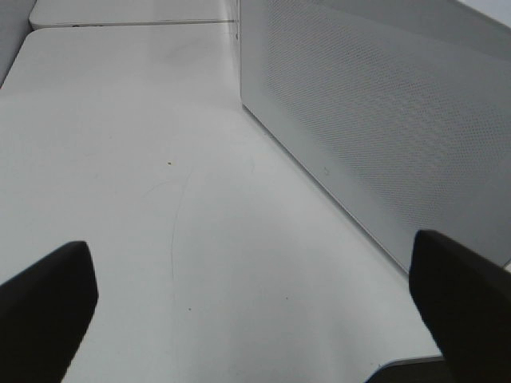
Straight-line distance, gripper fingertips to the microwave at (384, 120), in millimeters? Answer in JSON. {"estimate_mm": 236}
